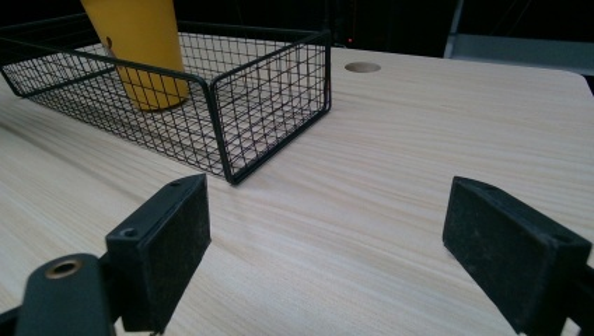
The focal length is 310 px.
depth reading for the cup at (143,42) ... 11 inches.
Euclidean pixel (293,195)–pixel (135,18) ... 9 inches.
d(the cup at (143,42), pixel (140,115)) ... 3 inches.
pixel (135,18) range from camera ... 11 inches.
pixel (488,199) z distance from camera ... 3 inches.
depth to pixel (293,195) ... 8 inches.
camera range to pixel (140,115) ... 13 inches.
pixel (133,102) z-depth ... 13 inches.
